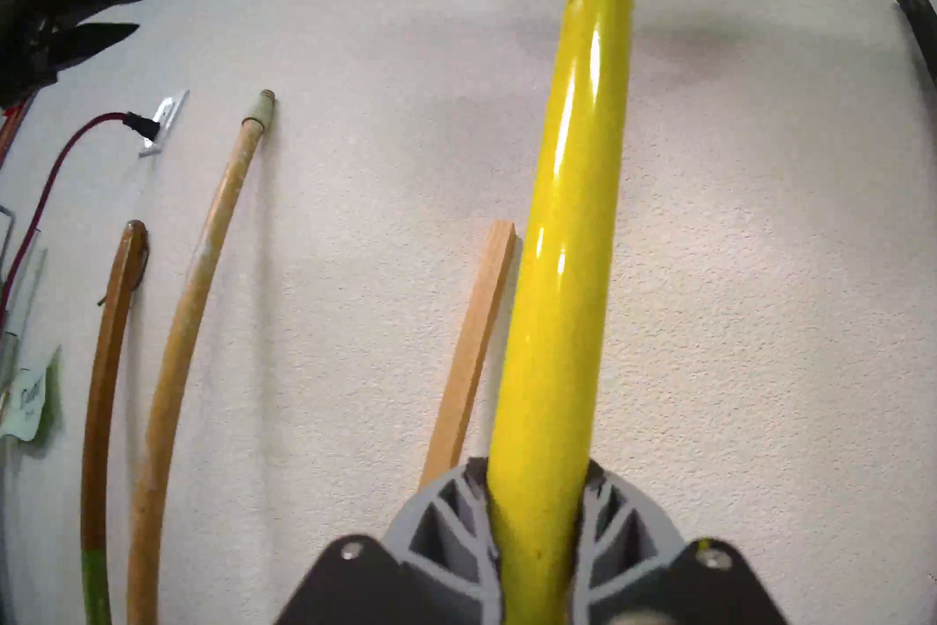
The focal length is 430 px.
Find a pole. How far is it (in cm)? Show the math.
Position in the image: (559, 285)
Endpoints: (514, 302), (605, 314)
Size in the image = sqrt((605 - 514)^2 + (314 - 302)^2) = 92 px
Physical size ≈ 2.5 cm
Depth = focal length * physical size / size in the image = 430 * 2.5 / 92 = 11.7 cm
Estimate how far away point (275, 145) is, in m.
0.484
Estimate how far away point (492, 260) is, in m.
0.363
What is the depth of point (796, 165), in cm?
35.5
